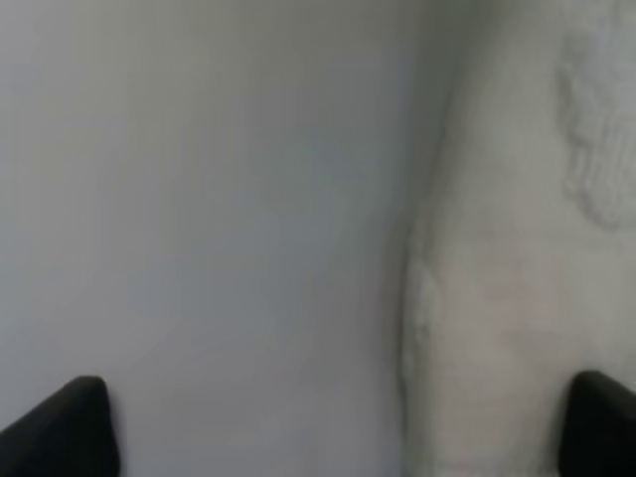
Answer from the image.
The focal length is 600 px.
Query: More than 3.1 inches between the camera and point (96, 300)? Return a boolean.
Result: true
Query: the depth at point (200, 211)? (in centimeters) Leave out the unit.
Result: 11.6
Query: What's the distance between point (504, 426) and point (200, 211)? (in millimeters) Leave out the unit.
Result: 72
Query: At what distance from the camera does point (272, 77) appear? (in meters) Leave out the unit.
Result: 0.110
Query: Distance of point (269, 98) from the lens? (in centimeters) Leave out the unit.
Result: 11.1
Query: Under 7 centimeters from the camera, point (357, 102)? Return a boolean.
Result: false
